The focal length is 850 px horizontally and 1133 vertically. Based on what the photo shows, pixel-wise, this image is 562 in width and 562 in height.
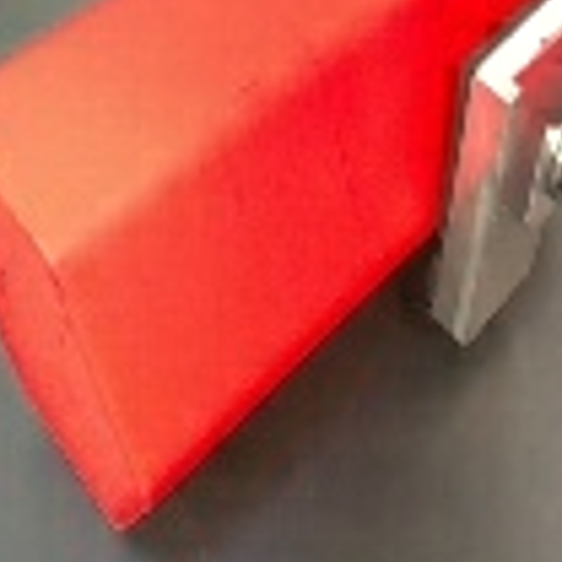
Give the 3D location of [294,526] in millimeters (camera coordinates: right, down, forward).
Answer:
(2, 28, 128)

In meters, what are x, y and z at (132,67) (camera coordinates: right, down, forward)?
(-0.020, -0.021, 0.114)

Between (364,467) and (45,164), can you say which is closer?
(45,164)

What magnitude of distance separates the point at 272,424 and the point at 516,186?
4.7cm

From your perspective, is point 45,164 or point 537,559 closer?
point 45,164

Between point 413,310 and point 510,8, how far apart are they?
4.1 cm

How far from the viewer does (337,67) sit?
0.117 metres

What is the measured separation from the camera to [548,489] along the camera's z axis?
5.14 inches

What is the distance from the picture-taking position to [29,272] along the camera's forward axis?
0.346 ft

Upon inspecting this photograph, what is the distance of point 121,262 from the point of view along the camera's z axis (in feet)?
0.334

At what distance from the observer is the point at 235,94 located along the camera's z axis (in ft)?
0.363

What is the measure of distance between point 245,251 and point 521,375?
5.4 centimetres

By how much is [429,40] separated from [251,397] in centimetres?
4.8

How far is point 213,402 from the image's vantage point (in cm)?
11.8

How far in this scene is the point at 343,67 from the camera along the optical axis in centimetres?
11.8

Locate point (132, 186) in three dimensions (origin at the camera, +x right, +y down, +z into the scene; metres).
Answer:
(-0.018, -0.008, 0.102)

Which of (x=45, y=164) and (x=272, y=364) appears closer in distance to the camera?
(x=45, y=164)

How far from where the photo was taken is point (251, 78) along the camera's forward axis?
4.43 inches

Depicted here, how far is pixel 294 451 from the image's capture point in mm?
135

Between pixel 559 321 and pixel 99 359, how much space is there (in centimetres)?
8.3
